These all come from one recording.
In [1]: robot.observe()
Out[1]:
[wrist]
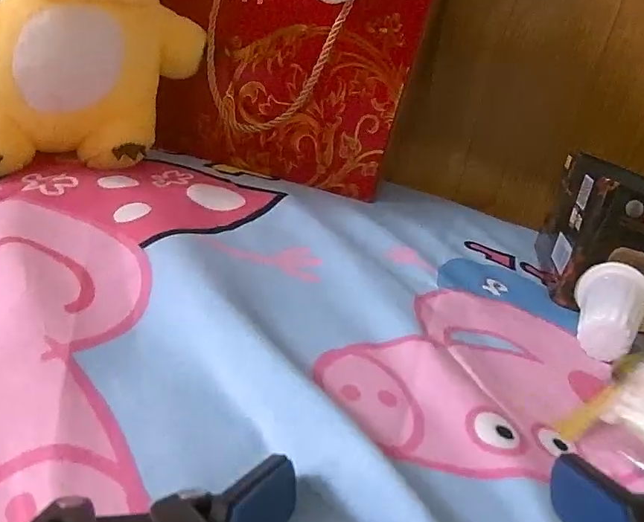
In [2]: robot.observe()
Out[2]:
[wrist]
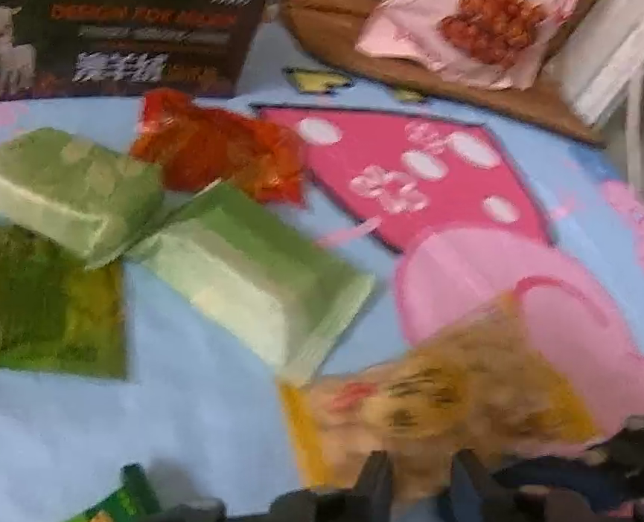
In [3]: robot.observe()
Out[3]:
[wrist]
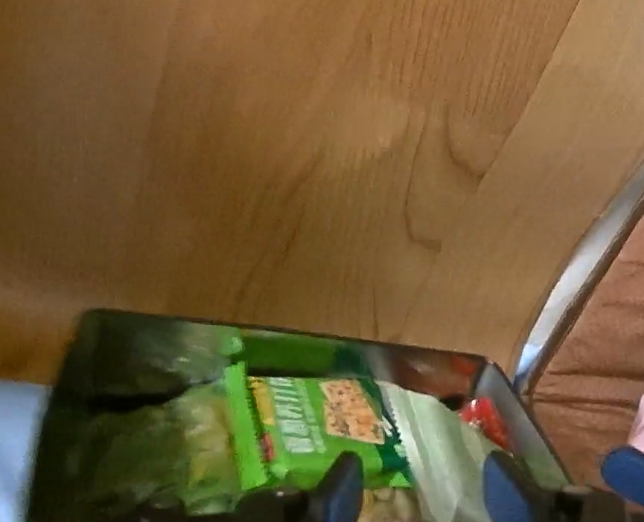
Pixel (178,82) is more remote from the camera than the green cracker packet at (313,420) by 36 mm.
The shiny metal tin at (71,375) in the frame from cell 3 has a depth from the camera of 202 mm.
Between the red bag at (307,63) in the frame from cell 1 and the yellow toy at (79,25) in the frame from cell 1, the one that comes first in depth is the yellow toy.
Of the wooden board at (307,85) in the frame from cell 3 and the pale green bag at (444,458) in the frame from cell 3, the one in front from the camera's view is the pale green bag.
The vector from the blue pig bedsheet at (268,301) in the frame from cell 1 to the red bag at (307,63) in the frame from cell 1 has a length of 215 mm.
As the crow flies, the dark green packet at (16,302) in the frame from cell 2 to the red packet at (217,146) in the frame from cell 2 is 129 mm.
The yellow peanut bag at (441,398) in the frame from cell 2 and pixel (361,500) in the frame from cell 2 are 87 mm apart.
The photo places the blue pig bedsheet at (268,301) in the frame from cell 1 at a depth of 251 mm.
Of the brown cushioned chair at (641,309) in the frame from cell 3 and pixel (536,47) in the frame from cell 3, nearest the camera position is pixel (536,47) in the frame from cell 3.
